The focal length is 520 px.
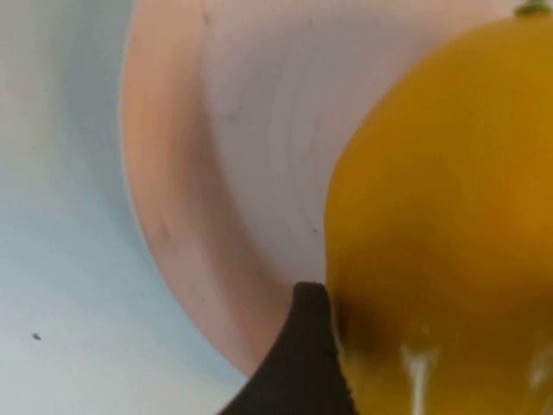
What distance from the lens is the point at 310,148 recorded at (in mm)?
155

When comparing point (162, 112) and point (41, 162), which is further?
point (41, 162)

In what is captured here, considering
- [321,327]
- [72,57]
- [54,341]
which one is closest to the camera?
[321,327]

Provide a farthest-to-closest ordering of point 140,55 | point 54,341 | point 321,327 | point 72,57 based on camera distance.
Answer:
point 54,341 → point 72,57 → point 140,55 → point 321,327

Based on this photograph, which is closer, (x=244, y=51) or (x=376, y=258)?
(x=376, y=258)

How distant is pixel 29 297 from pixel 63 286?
0.56 inches

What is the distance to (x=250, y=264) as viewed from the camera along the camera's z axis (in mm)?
170

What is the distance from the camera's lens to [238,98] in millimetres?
151

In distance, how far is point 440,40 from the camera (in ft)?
0.459

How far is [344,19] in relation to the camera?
140mm

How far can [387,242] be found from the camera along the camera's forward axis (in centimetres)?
10.8

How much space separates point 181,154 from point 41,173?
50 mm

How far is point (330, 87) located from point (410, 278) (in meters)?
0.066

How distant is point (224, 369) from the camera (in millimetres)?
191

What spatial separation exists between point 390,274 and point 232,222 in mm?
68

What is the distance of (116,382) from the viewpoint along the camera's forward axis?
0.198 meters

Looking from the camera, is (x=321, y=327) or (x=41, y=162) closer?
(x=321, y=327)

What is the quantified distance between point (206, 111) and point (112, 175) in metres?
0.039

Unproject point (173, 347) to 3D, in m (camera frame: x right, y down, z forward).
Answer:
(-0.036, 0.046, 0.189)

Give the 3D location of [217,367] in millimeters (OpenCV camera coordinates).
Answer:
(-20, 54, 190)

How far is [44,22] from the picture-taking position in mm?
151

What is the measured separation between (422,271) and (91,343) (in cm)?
13.5

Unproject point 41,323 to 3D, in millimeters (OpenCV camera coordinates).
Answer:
(-84, 38, 191)
